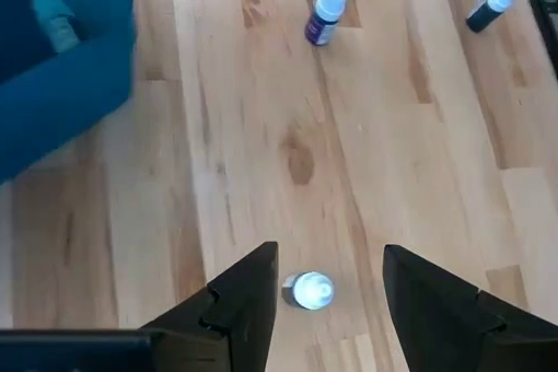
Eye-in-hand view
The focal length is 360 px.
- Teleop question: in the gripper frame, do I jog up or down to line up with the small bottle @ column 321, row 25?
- up
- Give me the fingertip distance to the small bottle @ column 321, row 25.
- 18.0 cm
